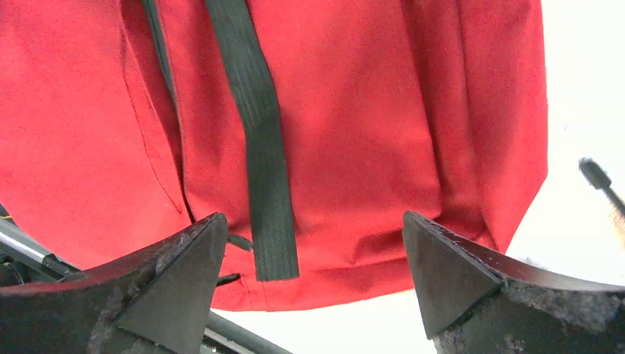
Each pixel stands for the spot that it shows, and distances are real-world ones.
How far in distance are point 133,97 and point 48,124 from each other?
0.297ft

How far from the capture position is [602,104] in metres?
0.230

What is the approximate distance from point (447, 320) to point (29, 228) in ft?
1.119

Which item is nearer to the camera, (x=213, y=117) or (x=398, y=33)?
(x=398, y=33)

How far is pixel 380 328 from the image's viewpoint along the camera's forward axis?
292 millimetres

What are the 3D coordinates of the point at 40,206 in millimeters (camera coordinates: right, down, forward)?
(-232, 21, 265)

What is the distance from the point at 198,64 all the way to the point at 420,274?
17.0 centimetres

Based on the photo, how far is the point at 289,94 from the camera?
0.190 meters

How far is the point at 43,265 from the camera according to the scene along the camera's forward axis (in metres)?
0.361

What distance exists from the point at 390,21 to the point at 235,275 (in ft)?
0.710

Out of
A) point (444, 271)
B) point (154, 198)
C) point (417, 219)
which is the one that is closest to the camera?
point (444, 271)

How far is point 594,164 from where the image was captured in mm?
236

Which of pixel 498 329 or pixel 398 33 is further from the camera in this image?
pixel 398 33

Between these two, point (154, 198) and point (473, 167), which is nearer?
point (473, 167)

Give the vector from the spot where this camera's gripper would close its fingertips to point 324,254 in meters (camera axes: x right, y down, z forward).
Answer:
(0.007, 0.032, 0.069)

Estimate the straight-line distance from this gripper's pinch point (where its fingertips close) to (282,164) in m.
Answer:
0.057

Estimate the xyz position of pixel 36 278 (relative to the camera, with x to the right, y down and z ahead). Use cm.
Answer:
(-31.8, 11.1, 35.9)

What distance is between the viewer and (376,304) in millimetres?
289

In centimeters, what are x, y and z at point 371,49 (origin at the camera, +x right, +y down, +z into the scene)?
(3.1, -7.4, 17.9)

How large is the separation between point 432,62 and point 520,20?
0.142 feet

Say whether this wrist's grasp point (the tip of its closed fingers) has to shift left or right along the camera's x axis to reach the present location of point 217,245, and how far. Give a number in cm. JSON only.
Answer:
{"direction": "left", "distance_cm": 4.1}

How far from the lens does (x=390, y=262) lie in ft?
0.712

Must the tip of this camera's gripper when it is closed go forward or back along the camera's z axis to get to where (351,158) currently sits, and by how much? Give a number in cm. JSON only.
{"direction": "forward", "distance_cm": 4.6}

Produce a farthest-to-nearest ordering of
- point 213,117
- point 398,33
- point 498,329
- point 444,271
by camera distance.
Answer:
point 213,117 > point 398,33 > point 444,271 > point 498,329

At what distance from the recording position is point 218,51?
0.194 metres

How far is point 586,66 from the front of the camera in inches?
9.00
